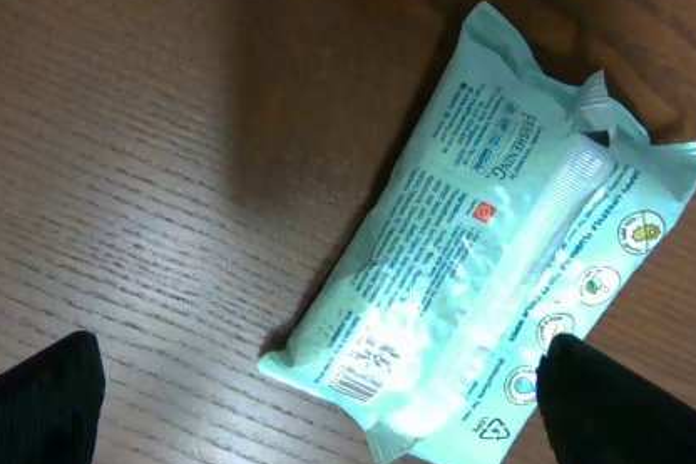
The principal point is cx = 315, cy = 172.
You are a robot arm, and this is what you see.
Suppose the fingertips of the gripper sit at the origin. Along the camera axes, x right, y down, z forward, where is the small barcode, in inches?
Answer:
(0.6, 0.9, 2.6)
